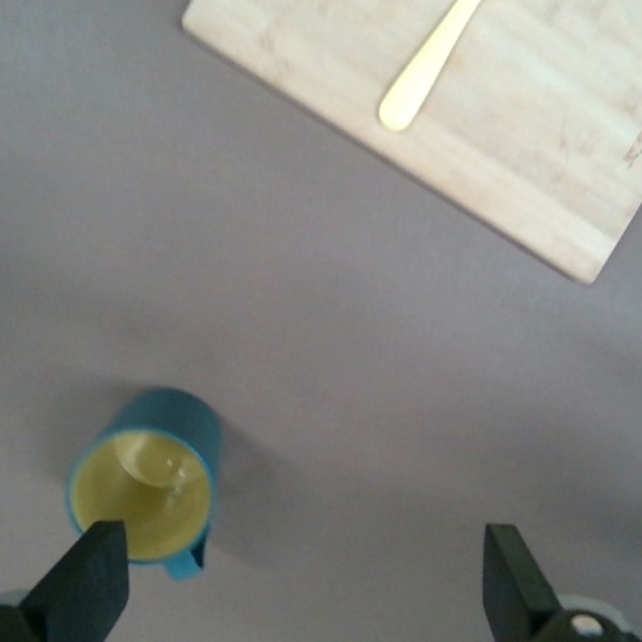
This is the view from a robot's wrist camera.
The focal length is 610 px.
### To push the cup @ (144, 475) toward the handle @ (406, 96), should I put my hand on the left or right side of the cup @ (144, 475), as seen from the camera?
left

### If the photo were rotated 180 degrees, would the handle @ (406, 96) be to the right or left of the cup @ (144, 475)?
left

### In a y-up frame laid over the photo, is the y component of the offset vector from the cup @ (144, 475) toward the handle @ (406, 96) positive or negative?
positive

